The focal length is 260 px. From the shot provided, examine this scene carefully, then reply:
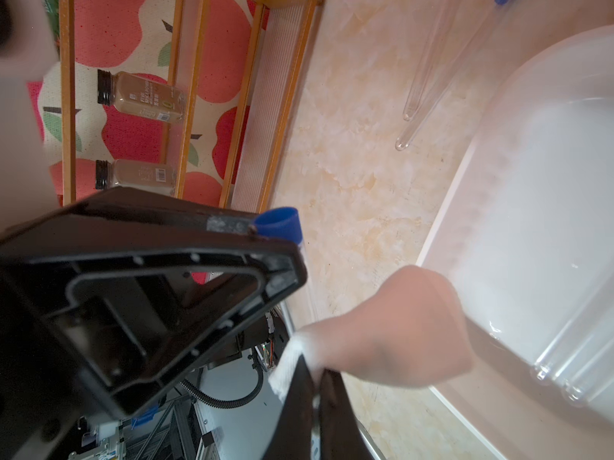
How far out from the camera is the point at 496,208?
8.73 inches

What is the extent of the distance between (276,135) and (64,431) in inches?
16.51

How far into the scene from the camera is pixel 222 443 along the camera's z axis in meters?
0.694

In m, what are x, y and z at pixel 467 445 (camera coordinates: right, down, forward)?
(0.153, 0.191, 0.248)

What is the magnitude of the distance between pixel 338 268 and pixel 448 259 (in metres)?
0.152

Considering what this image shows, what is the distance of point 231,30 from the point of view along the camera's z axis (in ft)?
1.676

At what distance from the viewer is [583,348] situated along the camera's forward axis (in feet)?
0.602

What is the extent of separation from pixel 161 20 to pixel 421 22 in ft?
1.426

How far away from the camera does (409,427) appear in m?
0.293

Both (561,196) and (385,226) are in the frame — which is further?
(385,226)

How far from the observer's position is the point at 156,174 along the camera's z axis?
0.428m

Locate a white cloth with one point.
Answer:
(393, 330)

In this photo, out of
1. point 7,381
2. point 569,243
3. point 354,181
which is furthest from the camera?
point 354,181

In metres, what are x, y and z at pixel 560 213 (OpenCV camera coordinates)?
(0.192, -0.012, 0.189)

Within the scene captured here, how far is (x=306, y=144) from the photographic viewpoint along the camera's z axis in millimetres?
420

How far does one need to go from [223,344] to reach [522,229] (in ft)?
0.784

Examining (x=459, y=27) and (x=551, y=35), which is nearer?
(x=551, y=35)

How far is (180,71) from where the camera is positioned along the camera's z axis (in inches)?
16.71
